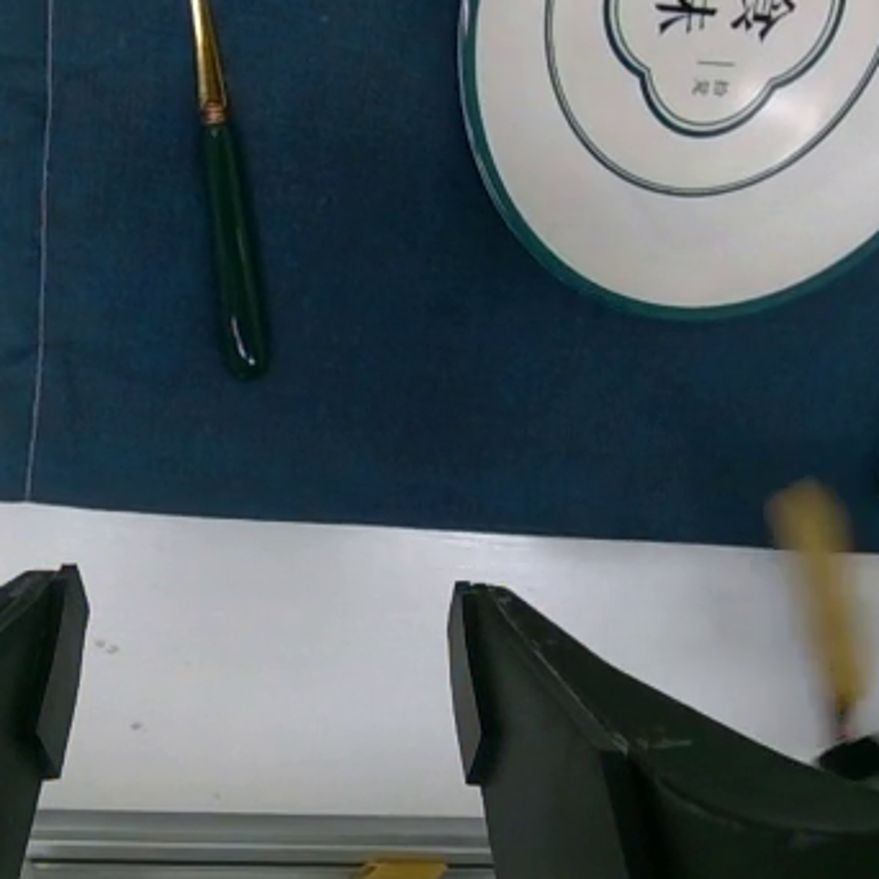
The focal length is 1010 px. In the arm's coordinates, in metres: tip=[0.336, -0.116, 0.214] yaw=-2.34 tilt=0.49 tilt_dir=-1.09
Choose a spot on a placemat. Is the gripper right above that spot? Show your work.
Placemat: at (445, 389)
Where the gripper would land: (185, 292)
Error right in the picture: about 0.090 m
Error up in the picture: about -0.037 m
Picture right, in the arm's axes = (cos(yaw), sin(yaw)) = (cos(-2.34), sin(-2.34)) = (-0.696, -0.718)
Picture up, in the arm's axes = (-sin(yaw), cos(yaw)) = (0.718, -0.696)
Move = error right * picture right + error up * picture up = 0.090 * (-0.696, -0.718) + (-0.037) * (0.718, -0.696) = (-0.089, -0.039) m
Goal = tip + move = (0.336, -0.116) + (-0.089, -0.039) = (0.247, -0.155) m
Distance to move = sqrt((-0.089)^2 + (-0.039)^2) = 0.097 m
Lined up (within 0.02 m)? 0.097 >= 0.02, so no
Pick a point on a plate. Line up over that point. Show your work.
Plate: at (726, 65)
Where the gripper would land: (185, 292)
Error right in the picture: about 0.174 m
Error up in the picture: about 0.069 m
Picture right, in the arm's axes = (cos(yaw), sin(yaw)) = (cos(-2.34), sin(-2.34)) = (-0.696, -0.718)
Picture up, in the arm's axes = (-sin(yaw), cos(yaw)) = (0.718, -0.696)
Move = error right * picture right + error up * picture up = 0.174 * (-0.696, -0.718) + 0.069 * (0.718, -0.696) = (-0.072, -0.173) m
Goal = tip + move = (0.336, -0.116) + (-0.072, -0.173) = (0.264, -0.289) m
Distance to move = sqrt((-0.072)^2 + (-0.173)^2) = 0.187 m
Lined up before moving (within 0.02 m)? 0.187 >= 0.02, so no
